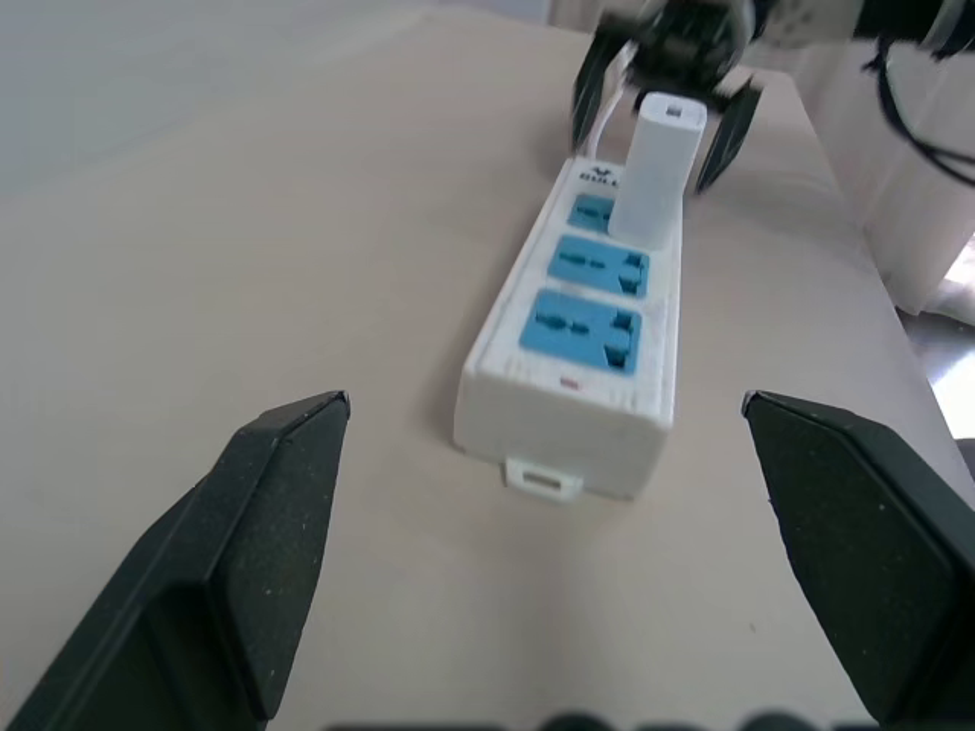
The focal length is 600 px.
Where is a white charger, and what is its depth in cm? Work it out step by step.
Pixel: (663, 166)
Endpoints: (638, 243), (678, 96)
Span in pixels = √((678 - 638)² + (243 - 96)²) = 152 px
Actual span ≈ 5.3 cm
Distance = focal length × actual span / span in pixels = 600 × 5.3 / 152 = 20.9 cm
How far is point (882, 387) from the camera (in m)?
0.22
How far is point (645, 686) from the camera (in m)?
0.13
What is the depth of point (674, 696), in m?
0.12
